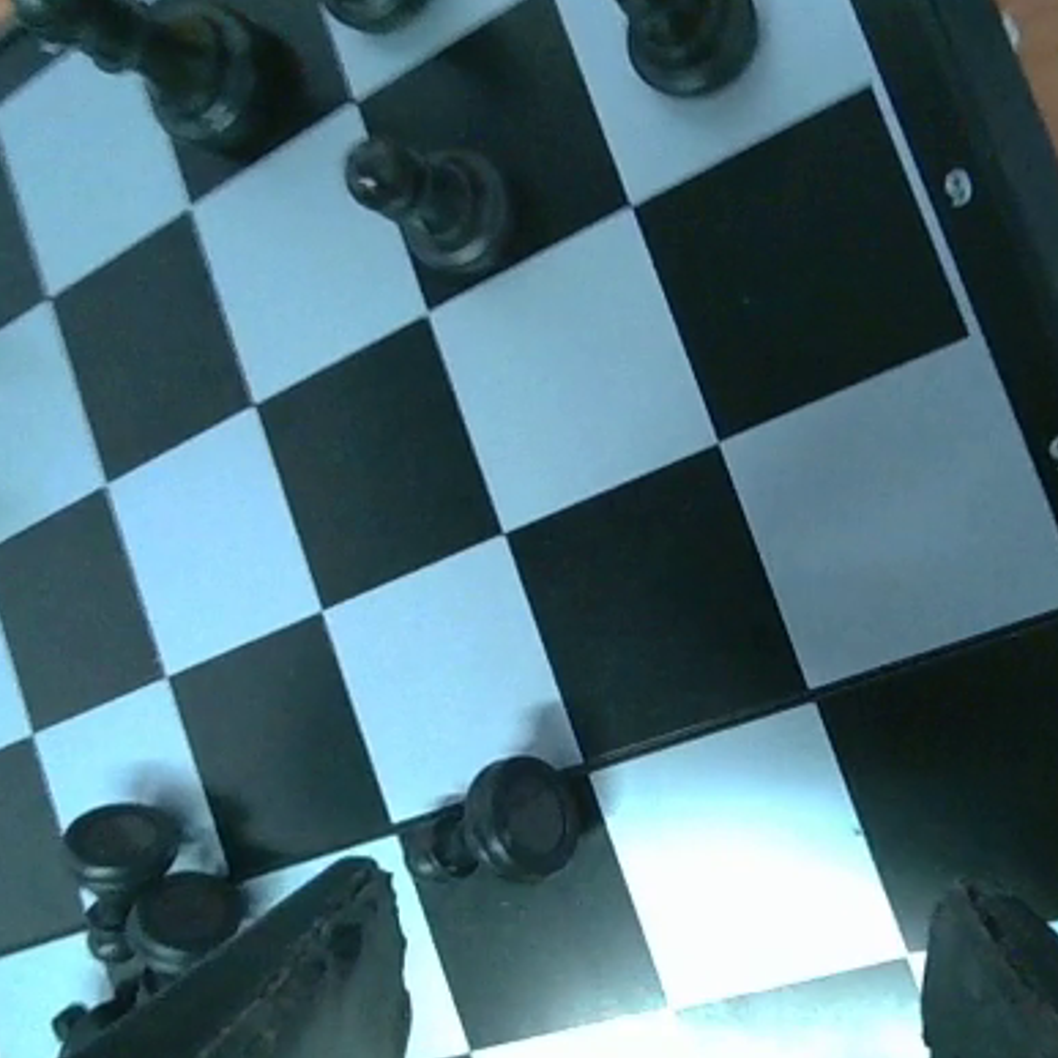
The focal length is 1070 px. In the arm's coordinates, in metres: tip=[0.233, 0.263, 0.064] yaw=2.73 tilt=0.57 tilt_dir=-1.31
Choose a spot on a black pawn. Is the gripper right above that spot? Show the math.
Black pawn: pixel (690, 6)
Spot straight below the gripper: (788, 806)
Offset right in the picture ~ -0.008 m
Offset up in the picture ~ 0.091 m
Picture right, in the arm's axes = (cos(yaw), sin(yaw)) = (cos(2.73), sin(2.73)) = (-0.916, 0.400)
Picture up, in the arm's axes = (-sin(yaw), cos(yaw)) = (-0.400, -0.916)
Move = offset right * picture right + offset up * picture up = -0.008 * (-0.916, 0.400) + 0.091 * (-0.400, -0.916) = (-0.029, -0.087) m
Goal = tip + move = (0.233, 0.263) + (-0.029, -0.087) = (0.204, 0.176) m
Distance to move = sqrt((-0.029)**2 + (-0.087)**2) = 0.092 m
Lined up (within 0.02 m)? 0.092 >= 0.02, so no
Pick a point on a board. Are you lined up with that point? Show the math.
Board: pixel (766, 507)
Spot straight below the gripper: (788, 806)
Offset right in the picture ~ -0.003 m
Offset up in the picture ~ 0.036 m
Picture right, in the arm's axes = (cos(yaw), sin(yaw)) = (cos(2.73), sin(2.73)) = (-0.916, 0.400)
Picture up, in the arm's axes = (-sin(yaw), cos(yaw)) = (-0.400, -0.916)
Move = offset right * picture right + offset up * picture up = -0.003 * (-0.916, 0.400) + 0.036 * (-0.400, -0.916) = (-0.012, -0.034) m
Goal = tip + move = (0.233, 0.263) + (-0.012, -0.034) = (0.221, 0.229) m
Distance to move = sqrt((-0.012)**2 + (-0.034)**2) = 0.036 m
Lined up (within 0.02 m)? 0.036 >= 0.02, so no
